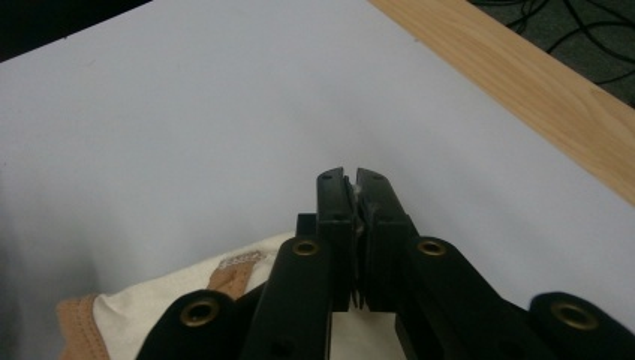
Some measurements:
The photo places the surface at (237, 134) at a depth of 23.5cm.
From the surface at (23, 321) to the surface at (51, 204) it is 7.2cm.
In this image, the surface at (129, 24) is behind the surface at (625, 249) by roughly 11.3cm.
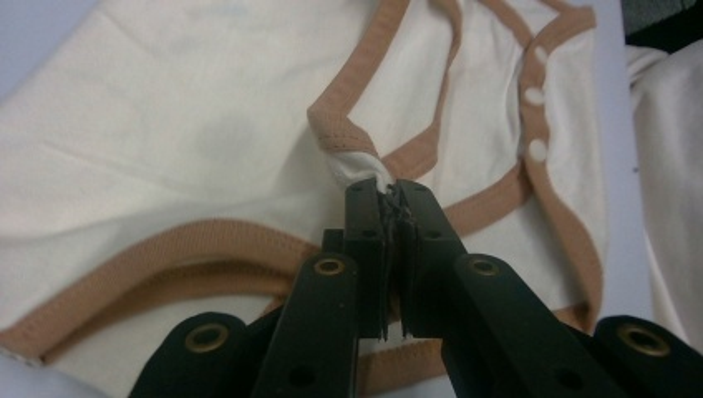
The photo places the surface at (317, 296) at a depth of 6.5cm.
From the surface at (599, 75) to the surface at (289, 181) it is 15.4cm.
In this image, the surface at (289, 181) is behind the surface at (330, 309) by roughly 7.0cm.
